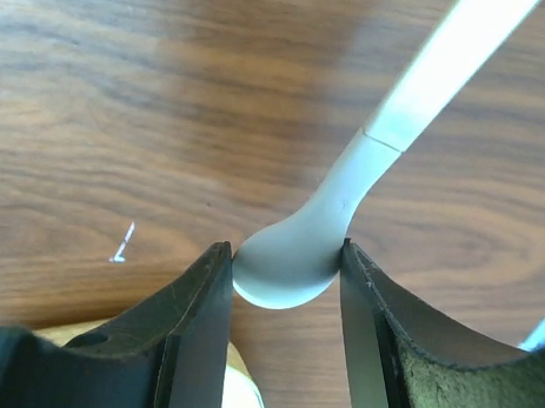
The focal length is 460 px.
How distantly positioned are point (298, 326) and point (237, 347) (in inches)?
1.39

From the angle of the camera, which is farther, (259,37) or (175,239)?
(175,239)

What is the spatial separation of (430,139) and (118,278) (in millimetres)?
144

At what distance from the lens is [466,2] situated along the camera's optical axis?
9.0 centimetres

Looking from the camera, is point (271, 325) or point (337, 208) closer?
point (337, 208)

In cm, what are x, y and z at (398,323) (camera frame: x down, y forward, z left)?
(2.1, 8.1, -2.2)

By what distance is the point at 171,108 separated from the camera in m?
0.158

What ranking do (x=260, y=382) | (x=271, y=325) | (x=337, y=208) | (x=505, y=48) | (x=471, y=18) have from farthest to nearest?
(x=260, y=382), (x=271, y=325), (x=505, y=48), (x=337, y=208), (x=471, y=18)

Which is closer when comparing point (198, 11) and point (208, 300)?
point (208, 300)

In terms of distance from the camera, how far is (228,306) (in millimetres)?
130

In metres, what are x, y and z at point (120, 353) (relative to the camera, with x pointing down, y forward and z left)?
(0.021, 0.065, 0.021)

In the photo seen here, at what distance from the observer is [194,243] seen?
0.198 meters

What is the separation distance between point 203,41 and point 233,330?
14.9cm

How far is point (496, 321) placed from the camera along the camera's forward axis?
0.258 metres

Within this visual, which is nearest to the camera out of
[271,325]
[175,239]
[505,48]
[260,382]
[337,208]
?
[337,208]

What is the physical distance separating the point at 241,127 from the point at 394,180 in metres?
0.067

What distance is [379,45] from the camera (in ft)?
0.491

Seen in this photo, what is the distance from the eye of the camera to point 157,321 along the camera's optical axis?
8.6 cm

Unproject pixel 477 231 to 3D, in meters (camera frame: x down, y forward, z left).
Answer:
(0.012, 0.209, -0.094)

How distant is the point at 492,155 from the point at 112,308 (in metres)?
0.181

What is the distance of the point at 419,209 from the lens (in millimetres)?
198

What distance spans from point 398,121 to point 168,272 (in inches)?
5.23

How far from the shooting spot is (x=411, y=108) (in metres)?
0.108
